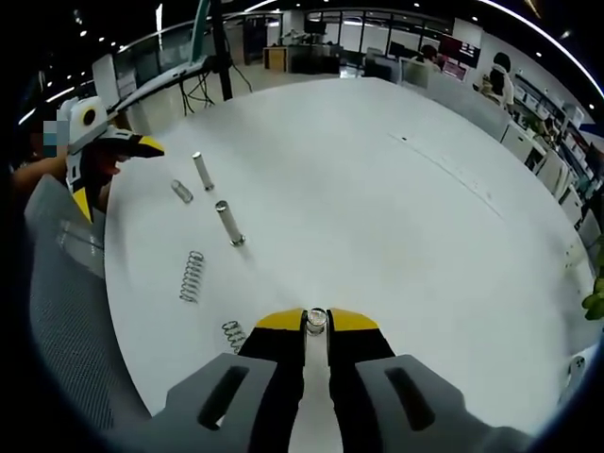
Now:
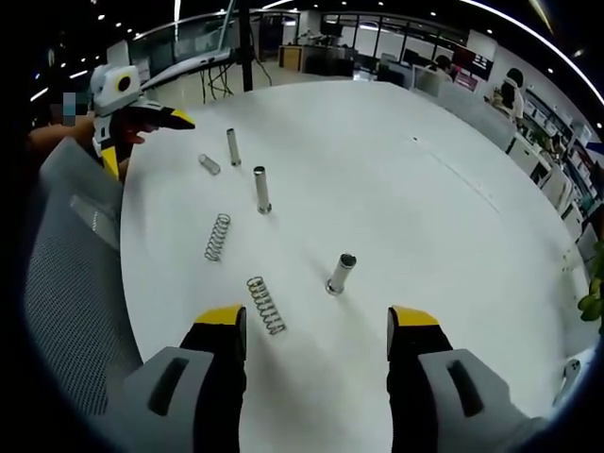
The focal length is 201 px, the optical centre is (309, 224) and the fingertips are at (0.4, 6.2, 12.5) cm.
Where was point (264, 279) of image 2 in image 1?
[239, 322]
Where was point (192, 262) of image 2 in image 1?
[171, 303]
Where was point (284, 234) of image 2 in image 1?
[260, 265]
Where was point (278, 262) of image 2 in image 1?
[254, 301]
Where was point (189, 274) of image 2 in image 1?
[169, 315]
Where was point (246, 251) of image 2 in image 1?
[221, 290]
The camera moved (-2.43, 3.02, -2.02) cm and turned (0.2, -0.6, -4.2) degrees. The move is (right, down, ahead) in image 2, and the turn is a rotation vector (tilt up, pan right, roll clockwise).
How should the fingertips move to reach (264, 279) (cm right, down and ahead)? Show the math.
In image 1: (239, 322)
Lens distortion: too large to triangulate
Depth by eye: about 17.6 cm
Right of the camera: about -4.1 cm
Down from the camera: about 5.1 cm
From the fingertips = (right, down, depth) - fingertips = (-4.1, 5.1, 17.6) - (0.4, 6.2, 12.5) = (-4.5, -1.1, 5.1) cm
Between the fingers? no
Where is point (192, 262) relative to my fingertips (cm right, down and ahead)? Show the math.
In image 1: (171, 303)
Lens distortion: too large to triangulate
Depth by eye: about 17.9 cm
Right of the camera: about -12.0 cm
Down from the camera: about 4.0 cm
From the fingertips = (right, down, depth) - fingertips = (-12.0, 4.0, 17.9) - (0.4, 6.2, 12.5) = (-12.4, -2.2, 5.4) cm
Between the fingers? no
